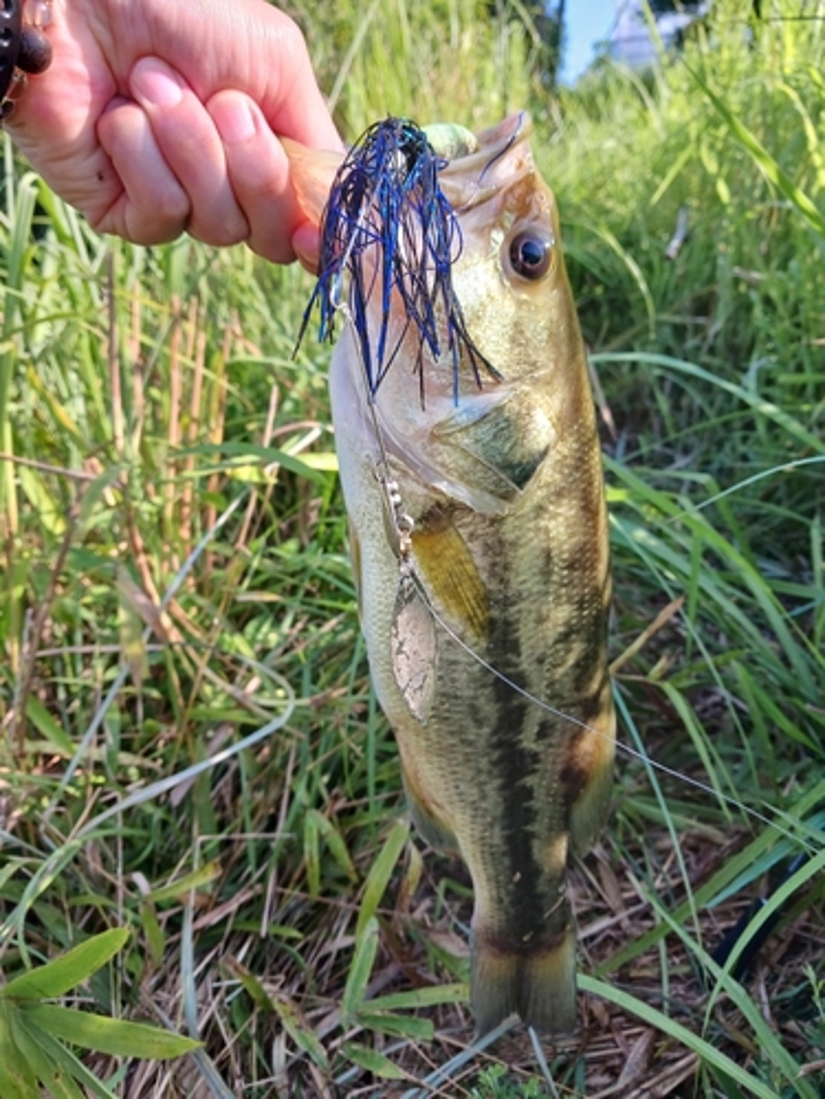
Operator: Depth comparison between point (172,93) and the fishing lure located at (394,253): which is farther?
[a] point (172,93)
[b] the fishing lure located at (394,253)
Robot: a
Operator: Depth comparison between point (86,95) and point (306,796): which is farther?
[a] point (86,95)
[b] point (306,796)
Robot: b
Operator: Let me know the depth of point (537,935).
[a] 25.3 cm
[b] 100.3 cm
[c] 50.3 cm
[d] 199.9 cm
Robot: c
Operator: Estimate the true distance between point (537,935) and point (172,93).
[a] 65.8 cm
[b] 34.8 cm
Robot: b
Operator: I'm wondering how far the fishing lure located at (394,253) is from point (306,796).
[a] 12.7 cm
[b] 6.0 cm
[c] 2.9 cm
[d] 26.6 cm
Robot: d
